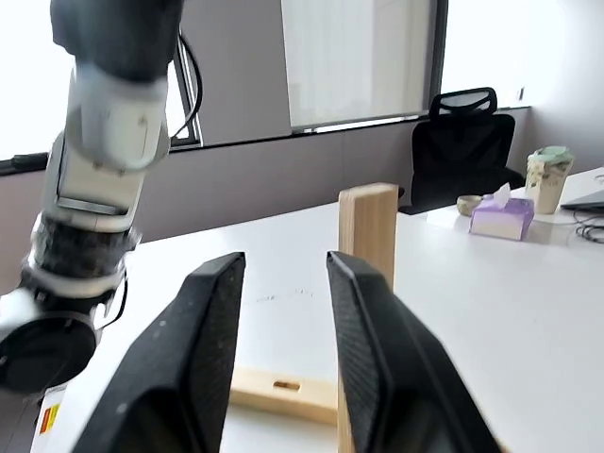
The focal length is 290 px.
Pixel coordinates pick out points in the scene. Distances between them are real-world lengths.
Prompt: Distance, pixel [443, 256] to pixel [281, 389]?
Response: 41.0 cm.

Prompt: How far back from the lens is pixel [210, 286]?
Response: 7.1 cm.

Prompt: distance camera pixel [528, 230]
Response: 60.6 cm.

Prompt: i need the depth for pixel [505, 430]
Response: 24.7 cm.

